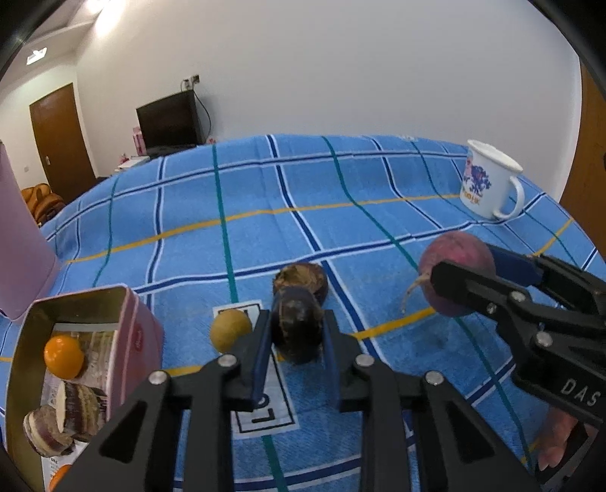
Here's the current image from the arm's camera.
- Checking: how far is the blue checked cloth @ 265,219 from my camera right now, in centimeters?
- 24.0 cm
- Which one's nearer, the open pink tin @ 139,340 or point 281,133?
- the open pink tin @ 139,340
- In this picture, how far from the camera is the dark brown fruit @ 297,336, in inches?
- 4.1 in
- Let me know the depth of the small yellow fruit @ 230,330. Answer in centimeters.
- 12.8 cm
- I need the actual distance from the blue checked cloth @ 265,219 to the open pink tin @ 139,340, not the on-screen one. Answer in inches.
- 6.7 in
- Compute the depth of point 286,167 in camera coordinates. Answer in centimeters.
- 27.8 cm
